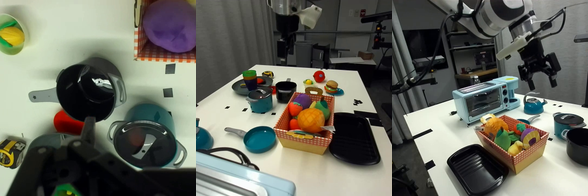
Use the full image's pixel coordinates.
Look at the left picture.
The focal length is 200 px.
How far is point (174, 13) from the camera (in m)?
0.255
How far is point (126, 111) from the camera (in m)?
0.442
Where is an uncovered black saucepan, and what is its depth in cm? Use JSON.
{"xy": [82, 92], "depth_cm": 43.3}
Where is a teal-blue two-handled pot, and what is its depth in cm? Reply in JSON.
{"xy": [145, 112], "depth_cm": 37.4}
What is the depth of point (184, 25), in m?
0.255
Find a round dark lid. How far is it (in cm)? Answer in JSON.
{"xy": [131, 145], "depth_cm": 37.1}
